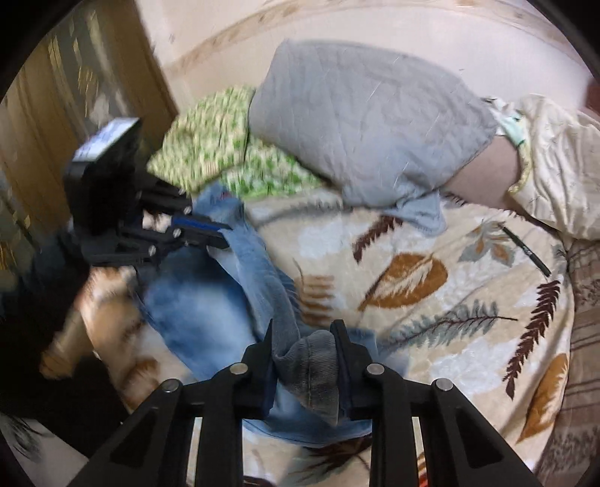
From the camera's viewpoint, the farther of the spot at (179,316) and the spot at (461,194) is the spot at (461,194).
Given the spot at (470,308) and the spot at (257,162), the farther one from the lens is the spot at (257,162).
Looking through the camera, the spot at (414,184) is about 37.3 cm away.
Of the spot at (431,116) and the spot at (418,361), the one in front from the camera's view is the spot at (418,361).
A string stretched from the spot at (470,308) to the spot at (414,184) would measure 24.1 cm.
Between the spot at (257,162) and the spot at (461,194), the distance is 50.1 cm.
